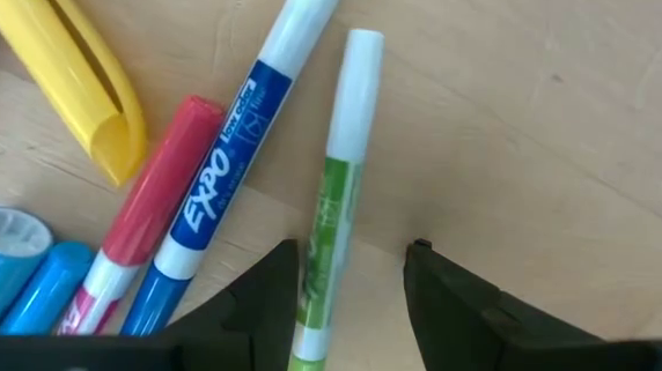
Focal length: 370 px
Input: Someone directly in front of the camera, looking back at it, wants to face the blue-capped marker @ <31, 318>. Should they turn left or right?
Output: right
Input: To push the blue-capped marker @ <31, 318> off the farther of the photo's left and right edges, which side of it do I poke, right or left?
Output: left
Input: After a 180-degree roll of the camera about its lens axis, is the pink marker @ <133, 237> pictured to the right or left of the green-and-white marker @ <355, 104>?
Output: right
Input: Suppose the image is mirrored top-to-bottom; is the green-and-white marker @ <355, 104> then positioned lower in it than the blue-capped marker @ <31, 318>?
Output: yes
Input: Would swinging the camera right bring the pink marker @ <133, 237> closer to the middle of the image?
Output: no
